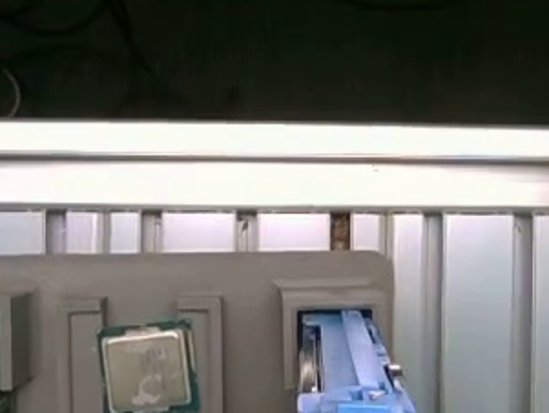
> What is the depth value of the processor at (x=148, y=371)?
I'd estimate 28.7 centimetres.
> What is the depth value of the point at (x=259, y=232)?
I'd estimate 30.7 centimetres.
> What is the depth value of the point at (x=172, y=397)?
I'd estimate 28.7 centimetres.
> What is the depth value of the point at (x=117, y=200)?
I'd estimate 30.6 centimetres.
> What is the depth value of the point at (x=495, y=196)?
I'd estimate 30.9 centimetres.
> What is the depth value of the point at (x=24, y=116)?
I'd estimate 110.9 centimetres.
